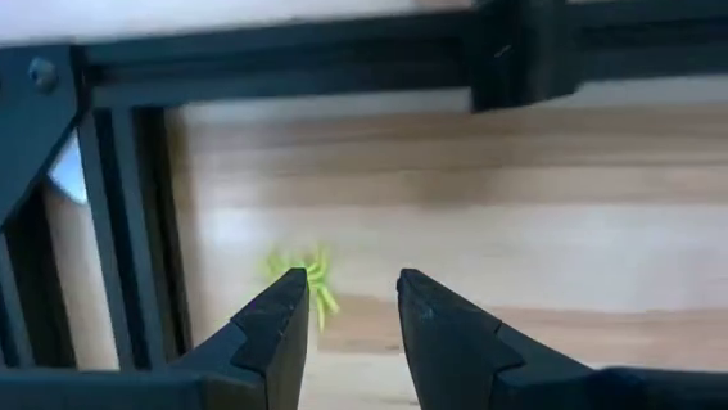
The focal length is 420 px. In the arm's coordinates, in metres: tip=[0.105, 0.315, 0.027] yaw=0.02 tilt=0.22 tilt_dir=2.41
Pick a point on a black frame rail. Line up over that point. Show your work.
Black frame rail: at (1, 99)
Spot straight below the gripper: (366, 252)
Error right in the image ~ -0.109 m
Error up in the image ~ 0.052 m
Image right, in the arm's axes = (cos(yaw), sin(yaw)) = (cos(0.02), sin(0.02)) = (1.000, 0.020)
Image up, in the arm's axes = (-sin(yaw), cos(yaw)) = (-0.020, 1.000)
Move = error right * image right + error up * image up = -0.109 * (1.000, 0.020) + 0.052 * (-0.020, 1.000) = (-0.110, 0.050) m
New position = tip + move = (0.105, 0.315) + (-0.110, 0.050) = (-0.005, 0.365) m
Distance to move = sqrt((-0.110)**2 + 0.050**2) = 0.121 m
Lined up to begin with (within 0.02 m)? 0.121 >= 0.02, so no
